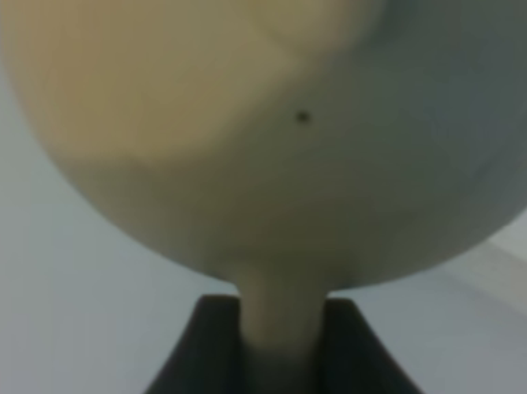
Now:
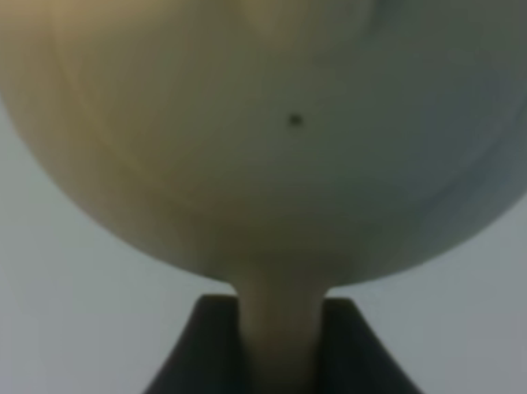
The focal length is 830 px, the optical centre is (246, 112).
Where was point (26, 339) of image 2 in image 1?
out of view
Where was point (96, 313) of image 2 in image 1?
out of view
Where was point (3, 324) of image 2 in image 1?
out of view
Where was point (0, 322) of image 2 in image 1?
out of view
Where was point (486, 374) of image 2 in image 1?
out of view
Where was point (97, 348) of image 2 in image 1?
out of view
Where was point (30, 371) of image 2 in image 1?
out of view
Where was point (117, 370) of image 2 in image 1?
out of view
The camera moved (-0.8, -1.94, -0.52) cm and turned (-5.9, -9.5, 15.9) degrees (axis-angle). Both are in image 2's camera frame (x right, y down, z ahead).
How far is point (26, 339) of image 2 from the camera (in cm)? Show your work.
Match in image 1: out of view, so can't triangulate
Estimated depth ~ 44.8 cm
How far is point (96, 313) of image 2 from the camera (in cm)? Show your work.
Match in image 1: out of view, so can't triangulate
Estimated depth ~ 44.5 cm
